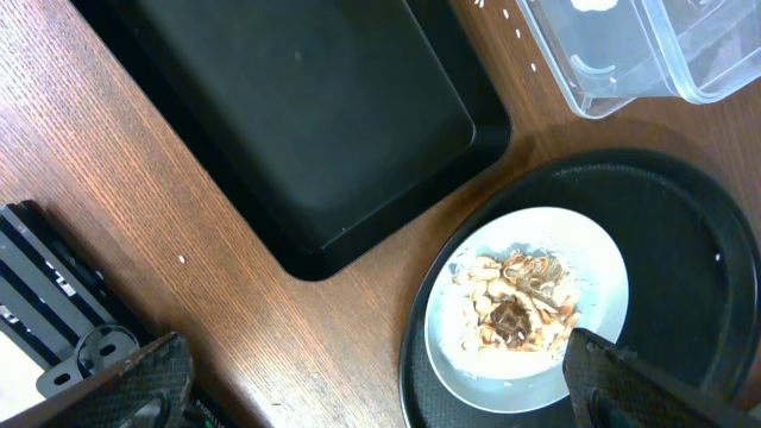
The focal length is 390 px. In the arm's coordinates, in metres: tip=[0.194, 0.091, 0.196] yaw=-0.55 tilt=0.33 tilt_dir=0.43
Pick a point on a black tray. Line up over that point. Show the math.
Black tray: pixel (670, 215)
Spot straight below the gripper: (330, 208)
Error right in the image ≈ 0.313 m
Error up in the image ≈ -0.012 m
Image right, in the arm's axes = (cos(yaw), sin(yaw)) = (cos(-0.55), sin(-0.55)) = (0.853, -0.523)
Image up, in the arm's axes = (-sin(yaw), cos(yaw)) = (0.523, 0.853)
Move = error right * image right + error up * image up = 0.313 * (0.853, -0.523) + (-0.012) * (0.523, 0.853) = (0.261, -0.174) m
Goal = tip + move = (0.194, 0.091) + (0.261, -0.174) = (0.455, -0.083) m
Length of the move = sqrt(0.261^2 + (-0.174)^2) = 0.314 m
Lined up before moving (within 0.02 m)? 0.314 >= 0.02, so no
